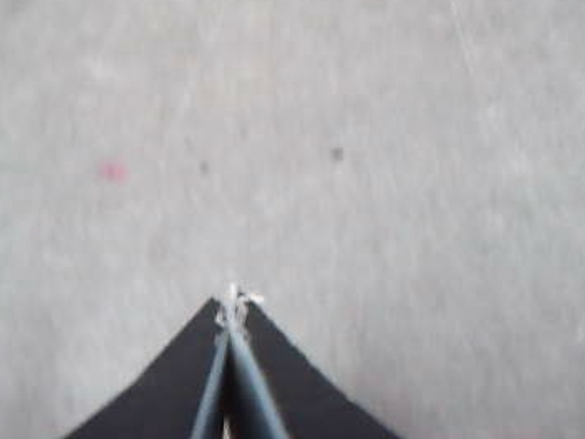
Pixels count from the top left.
**The point at [262, 144] and the point at [217, 27]: which one is nearer to the camera?**
The point at [262, 144]

**The point at [196, 186] — depth? Report lengths in m. No need to be exact.**
About 0.28 metres

**The point at [526, 9] and the point at [163, 154]: which of them is farther from the lens?**
The point at [526, 9]

**Tell me the distance between the camera and the point at [516, 75]. Report lengths in m. No need to be exact.**
About 0.32 metres

**Find the distance between the point at [474, 252] and the camera. Report lengths in m. No need to be exact.**
About 0.26 metres

**dist the point at [217, 27] to the point at [516, 75]? Report lengths in m. No need to be exact.**
About 0.14 metres

**What is the Euclidean distance between the point at [526, 9] and the point at [262, 144]? Report lengths in m. No need to be exact.**
About 0.15 metres

